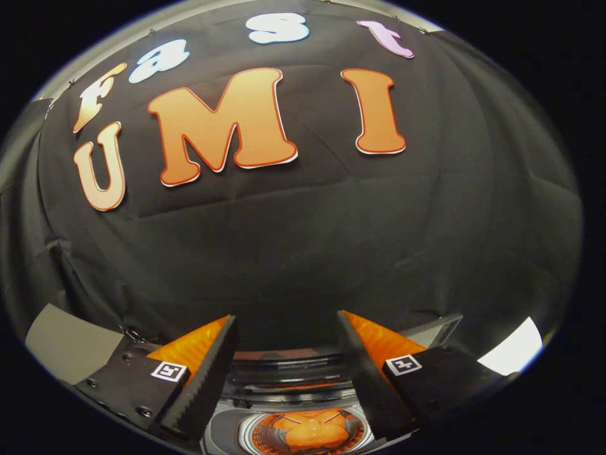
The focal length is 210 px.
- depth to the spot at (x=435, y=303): 78.1 centimeters
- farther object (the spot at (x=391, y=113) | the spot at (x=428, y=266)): The spot at (x=428, y=266)
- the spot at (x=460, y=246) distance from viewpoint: 66.2 centimeters
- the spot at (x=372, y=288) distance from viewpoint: 68.4 centimeters
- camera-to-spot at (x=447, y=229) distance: 62.2 centimeters
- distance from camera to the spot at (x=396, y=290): 70.5 centimeters
